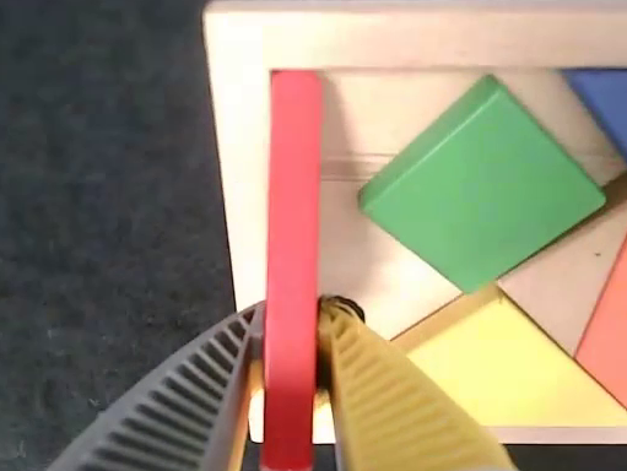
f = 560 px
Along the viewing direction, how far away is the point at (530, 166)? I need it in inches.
About 4.1 inches from the camera.
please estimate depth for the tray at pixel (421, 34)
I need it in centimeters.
Approximately 9.3 centimeters.
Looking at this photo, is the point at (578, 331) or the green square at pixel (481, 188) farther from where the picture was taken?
The point at (578, 331) is the farther one.
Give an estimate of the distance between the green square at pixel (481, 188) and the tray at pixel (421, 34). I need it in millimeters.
Just about 32 millimeters.
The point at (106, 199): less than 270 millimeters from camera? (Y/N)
Y
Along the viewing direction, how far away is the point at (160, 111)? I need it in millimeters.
That's 112 millimeters.
